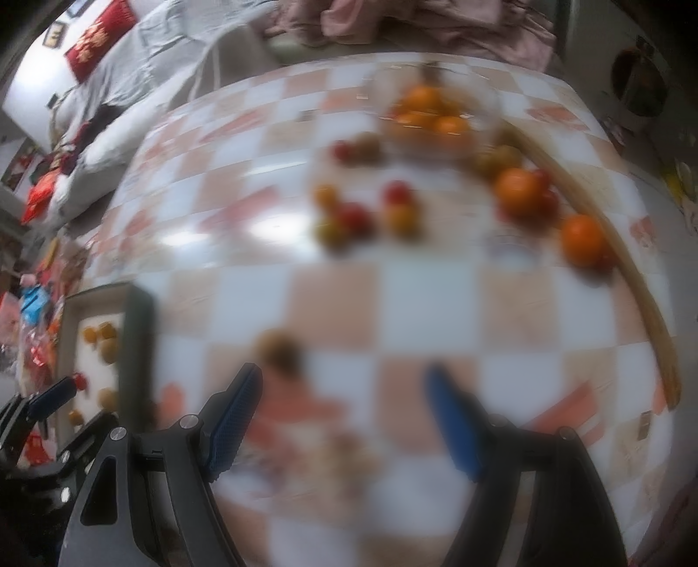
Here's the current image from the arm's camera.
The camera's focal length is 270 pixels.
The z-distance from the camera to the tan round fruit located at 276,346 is 15.9 cm.
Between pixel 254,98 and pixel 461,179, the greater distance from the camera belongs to pixel 254,98.
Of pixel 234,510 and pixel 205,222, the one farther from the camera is pixel 205,222.
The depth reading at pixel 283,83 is 29.2 cm.
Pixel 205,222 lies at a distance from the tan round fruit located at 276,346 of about 15.8 cm.
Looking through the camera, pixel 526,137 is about 18.1 cm away.
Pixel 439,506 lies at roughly 12.4 cm from the camera.
